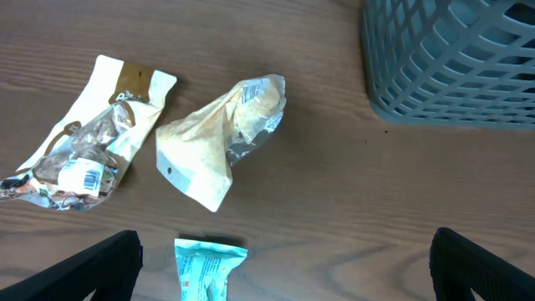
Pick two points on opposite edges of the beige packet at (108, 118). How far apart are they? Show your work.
Physical size ≈ 21.2 cm
Opposite edges: (41, 206), (148, 68)
Size in pixels = √((148 - 41)² + (206 - 68)²) = 175 px
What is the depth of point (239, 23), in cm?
44.8
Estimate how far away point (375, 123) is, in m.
0.41
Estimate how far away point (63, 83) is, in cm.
38.7
